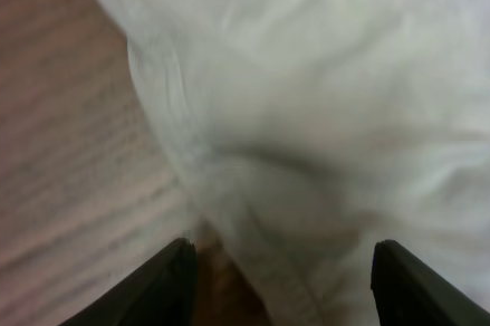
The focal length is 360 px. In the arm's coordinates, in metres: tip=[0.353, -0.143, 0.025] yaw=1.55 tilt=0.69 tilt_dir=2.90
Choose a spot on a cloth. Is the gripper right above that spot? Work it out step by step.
Cloth: pixel (387, 70)
Spot straight below the gripper: (270, 250)
Gap right in the image ≈ 0.041 m
Gap up in the image ≈ 0.063 m
Image right, in the arm's axes = (cos(yaw), sin(yaw)) = (cos(1.55), sin(1.55)) = (0.021, 1.000)
Image up, in the arm's axes = (-sin(yaw), cos(yaw)) = (-1.000, 0.021)
Move = gap right · image right + gap up · image up = 0.041 · (0.021, 1.000) + 0.063 · (-1.000, 0.021) = (-0.062, 0.042) m
Goal = tip + move = (0.353, -0.143) + (-0.062, 0.042) = (0.291, -0.101) m
Length of the move = √((-0.062)² + 0.042²) = 0.075 m
Lined up (within 0.02 m)? 0.075 ≥ 0.02, so no
